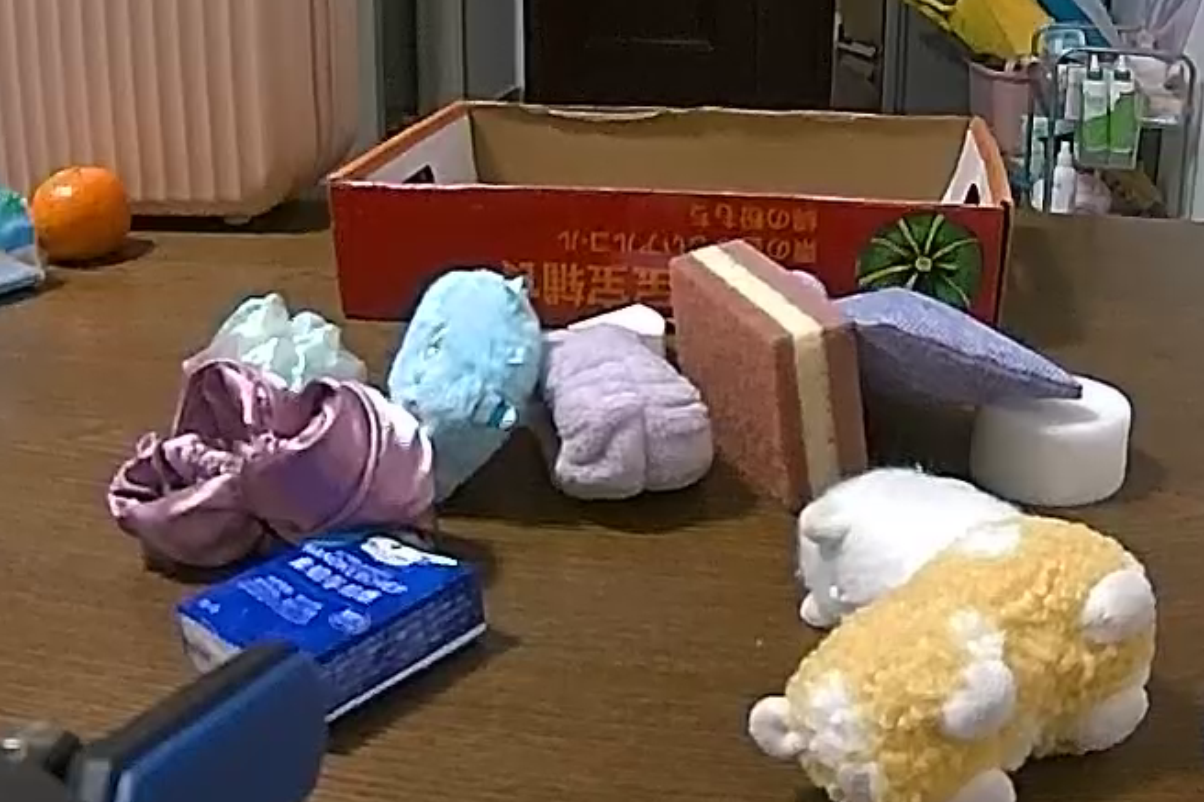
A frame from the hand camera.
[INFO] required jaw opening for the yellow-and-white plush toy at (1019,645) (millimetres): 53
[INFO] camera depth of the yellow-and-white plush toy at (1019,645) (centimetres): 32.2
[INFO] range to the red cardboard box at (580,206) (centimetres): 63.5
